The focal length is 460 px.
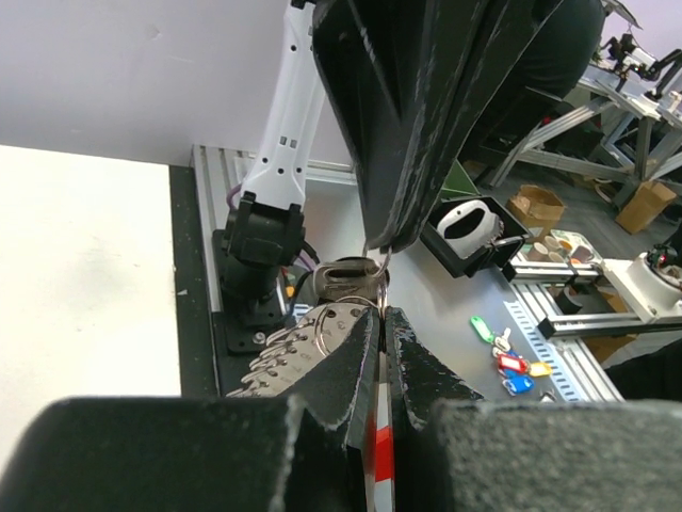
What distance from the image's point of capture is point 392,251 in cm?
14.4

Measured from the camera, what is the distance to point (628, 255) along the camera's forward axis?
311.2 cm

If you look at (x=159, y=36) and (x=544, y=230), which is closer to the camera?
(x=159, y=36)

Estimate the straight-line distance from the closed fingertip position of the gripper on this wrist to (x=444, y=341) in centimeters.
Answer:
52.4

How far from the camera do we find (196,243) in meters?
0.634

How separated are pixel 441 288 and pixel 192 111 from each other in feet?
1.581

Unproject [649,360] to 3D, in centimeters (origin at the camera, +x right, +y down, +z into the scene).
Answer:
(69.2, 23.3, 96.0)

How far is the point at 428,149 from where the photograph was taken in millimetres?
130

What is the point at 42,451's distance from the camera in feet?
0.110

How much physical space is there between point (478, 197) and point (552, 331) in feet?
0.882

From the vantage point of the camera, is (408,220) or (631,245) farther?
(631,245)

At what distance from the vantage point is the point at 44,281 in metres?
0.519

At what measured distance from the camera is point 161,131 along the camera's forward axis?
762 mm

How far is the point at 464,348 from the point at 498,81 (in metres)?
0.564

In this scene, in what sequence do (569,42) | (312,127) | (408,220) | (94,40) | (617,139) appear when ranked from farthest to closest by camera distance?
1. (617,139)
2. (569,42)
3. (94,40)
4. (312,127)
5. (408,220)

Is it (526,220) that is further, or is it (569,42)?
(526,220)

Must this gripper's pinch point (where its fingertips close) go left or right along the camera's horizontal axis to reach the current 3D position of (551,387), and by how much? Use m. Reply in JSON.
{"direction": "right", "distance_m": 0.294}

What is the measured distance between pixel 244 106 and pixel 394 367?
2.455 ft

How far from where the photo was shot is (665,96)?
8.885 ft

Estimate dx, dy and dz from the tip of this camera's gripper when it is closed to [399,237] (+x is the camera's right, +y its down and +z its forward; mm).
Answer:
(3, -26, -9)

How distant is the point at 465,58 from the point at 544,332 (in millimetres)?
695

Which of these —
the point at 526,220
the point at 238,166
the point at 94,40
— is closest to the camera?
the point at 94,40

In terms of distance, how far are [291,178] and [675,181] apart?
418.4 cm

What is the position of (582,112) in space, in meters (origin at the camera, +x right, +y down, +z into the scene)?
(1.630, -0.969, 2.959)

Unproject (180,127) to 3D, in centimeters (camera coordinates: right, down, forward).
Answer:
(-25.3, -20.5, 76.8)

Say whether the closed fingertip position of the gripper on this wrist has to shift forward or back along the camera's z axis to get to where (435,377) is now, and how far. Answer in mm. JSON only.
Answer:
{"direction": "back", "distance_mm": 62}

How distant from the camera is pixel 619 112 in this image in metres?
3.334
